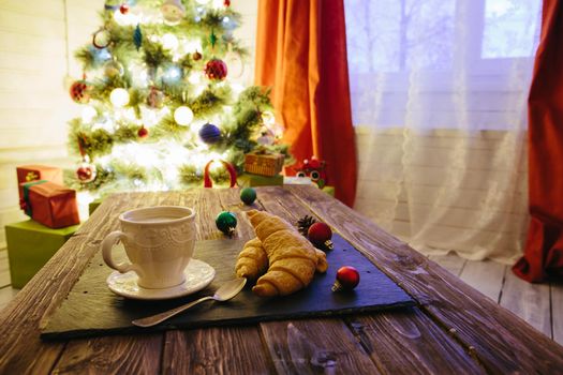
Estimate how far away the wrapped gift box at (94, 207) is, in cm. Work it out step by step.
Opposite edges: (101, 199), (88, 214)
True span ~ 8.6 cm
Span in pixels = sqrt((101 - 88)**2 + (214 - 199)**2) = 20 px
Focal length ~ 450 px
Depth = focal length * true span / span in pixels = 450 * 8.6 / 20 = 193.5 cm
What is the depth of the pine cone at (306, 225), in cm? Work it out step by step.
Opposite edges: (311, 215), (300, 232)
True span ~ 4.0 cm
Span in pixels = sqrt((311 - 300)**2 + (232 - 215)**2) = 20 px
Depth = focal length * true span / span in pixels = 450 * 4.0 / 20 = 90.0 cm
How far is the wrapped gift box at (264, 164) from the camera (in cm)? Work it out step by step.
Opposite edges: (244, 164), (283, 166)
True span ~ 15.5 cm
Span in pixels = sqrt((283 - 244)**2 + (166 - 164)**2) = 39 px
Depth = focal length * true span / span in pixels = 450 * 15.5 / 39 = 178.8 cm
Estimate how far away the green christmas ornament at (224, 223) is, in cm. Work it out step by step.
Opposite edges: (226, 210), (226, 235)
True span ~ 5.0 cm
Span in pixels = 235 - 210 = 25 px
Depth = focal length * true span / span in pixels = 450 * 5.0 / 25 = 90.0 cm
